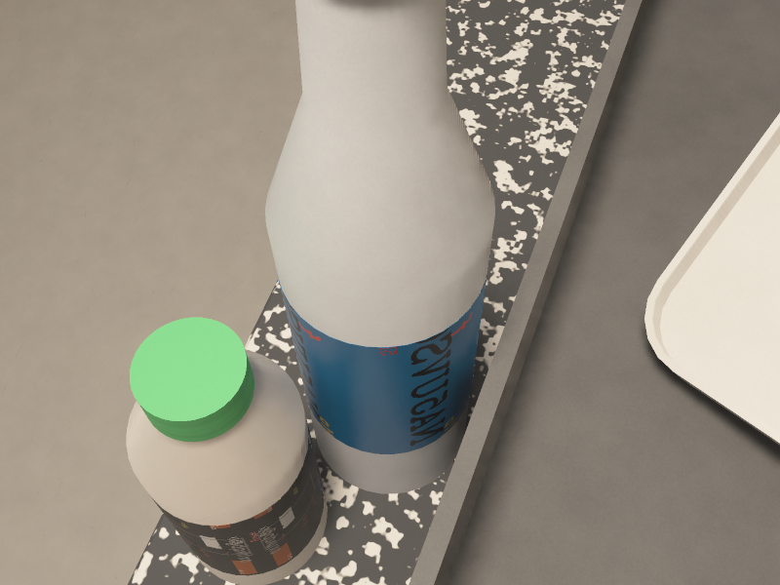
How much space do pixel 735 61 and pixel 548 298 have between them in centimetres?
18.2

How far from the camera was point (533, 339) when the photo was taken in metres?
0.352

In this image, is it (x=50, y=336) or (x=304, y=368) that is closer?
(x=304, y=368)

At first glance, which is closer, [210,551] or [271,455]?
[271,455]

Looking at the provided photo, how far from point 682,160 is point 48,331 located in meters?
1.245

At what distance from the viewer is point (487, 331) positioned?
358 millimetres

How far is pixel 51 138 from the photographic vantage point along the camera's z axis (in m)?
1.652

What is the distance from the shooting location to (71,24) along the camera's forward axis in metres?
1.831

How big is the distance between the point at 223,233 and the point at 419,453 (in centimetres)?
127.6

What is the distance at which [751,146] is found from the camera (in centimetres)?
40.7

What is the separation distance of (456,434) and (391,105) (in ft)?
0.536

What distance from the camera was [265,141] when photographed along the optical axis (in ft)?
5.372

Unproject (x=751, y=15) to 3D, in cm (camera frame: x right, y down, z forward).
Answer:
(19.5, -15.0, 45.8)

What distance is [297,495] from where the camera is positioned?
0.852 ft

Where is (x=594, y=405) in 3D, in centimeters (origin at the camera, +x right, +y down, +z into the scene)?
(8.1, 4.5, 33.6)

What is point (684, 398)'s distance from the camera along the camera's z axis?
13.25 inches

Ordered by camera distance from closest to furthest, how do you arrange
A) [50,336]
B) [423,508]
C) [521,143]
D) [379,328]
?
[379,328], [423,508], [521,143], [50,336]

